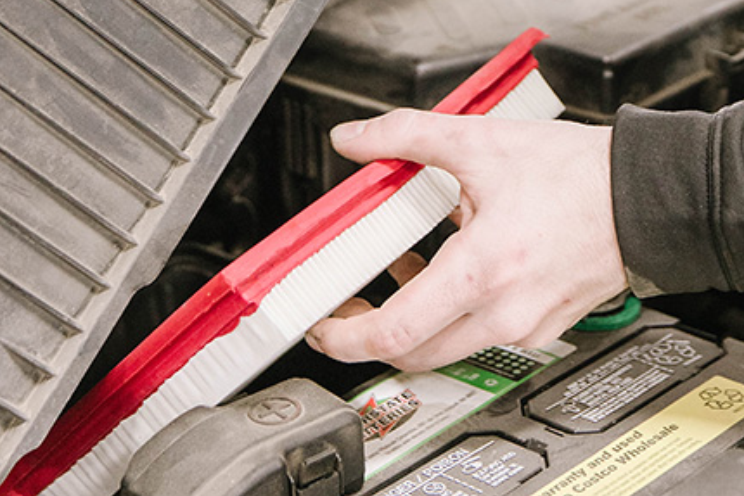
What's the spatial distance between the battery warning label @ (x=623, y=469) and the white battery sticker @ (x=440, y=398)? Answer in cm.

10.8 cm

